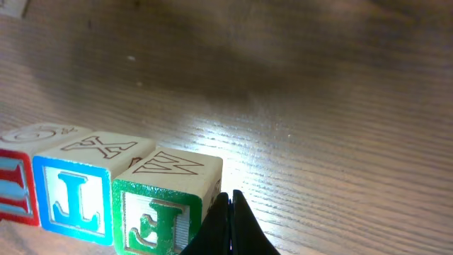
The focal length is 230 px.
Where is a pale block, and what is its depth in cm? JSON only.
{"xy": [78, 167], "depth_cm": 9.1}
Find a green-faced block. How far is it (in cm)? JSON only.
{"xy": [165, 190], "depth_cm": 8.5}
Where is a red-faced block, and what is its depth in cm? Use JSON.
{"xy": [29, 140], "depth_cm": 10.5}
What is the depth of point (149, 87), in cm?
15.7
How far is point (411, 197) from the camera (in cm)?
14.0
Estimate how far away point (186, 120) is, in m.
0.156
